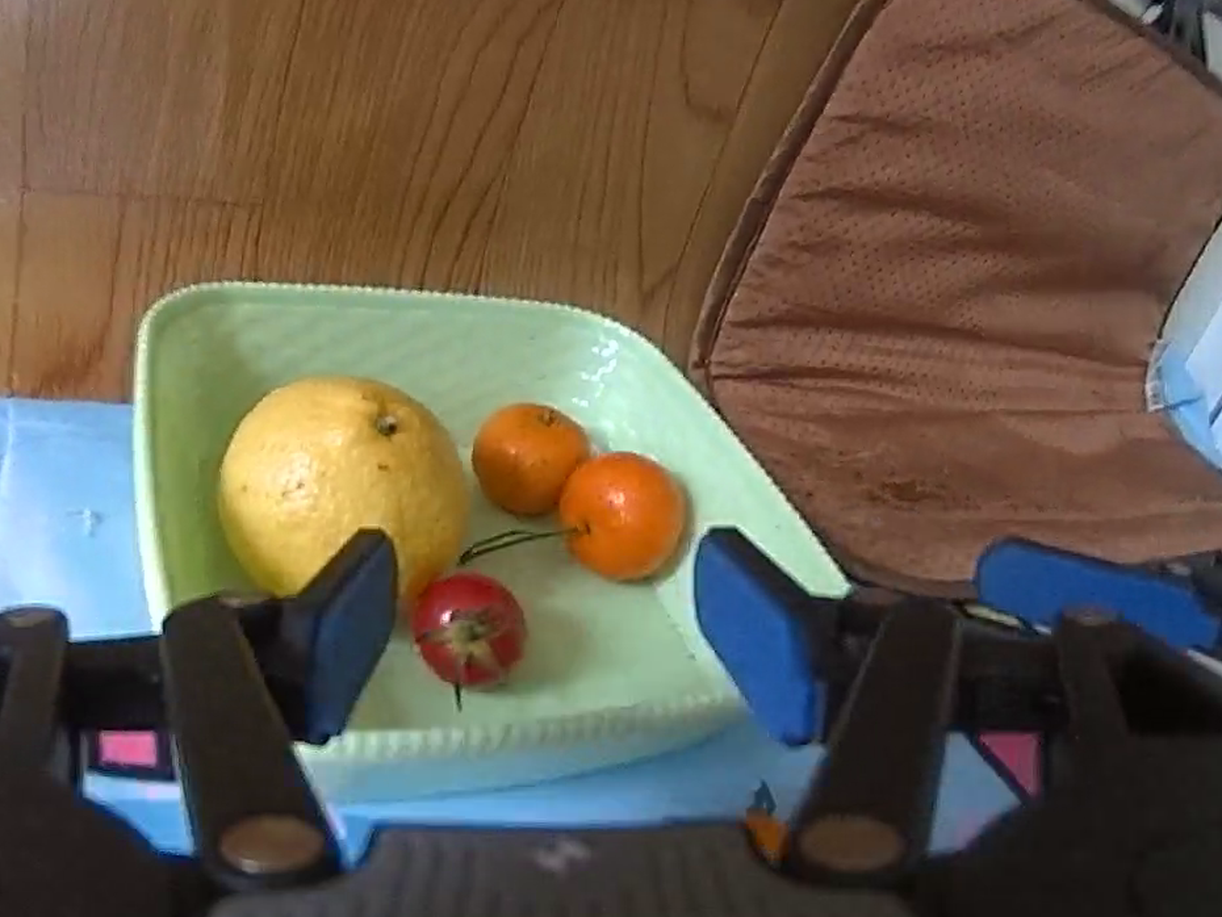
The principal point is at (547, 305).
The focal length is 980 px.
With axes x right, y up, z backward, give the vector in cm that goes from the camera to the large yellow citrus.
(-5.3, -3.9, -22.8)
